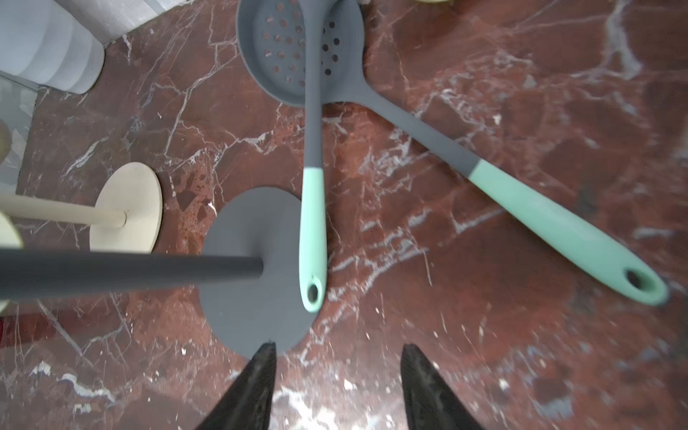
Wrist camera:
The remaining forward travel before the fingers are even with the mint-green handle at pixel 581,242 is 5.1 centimetres.
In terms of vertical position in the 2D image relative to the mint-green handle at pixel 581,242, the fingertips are further down.
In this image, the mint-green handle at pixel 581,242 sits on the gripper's right.
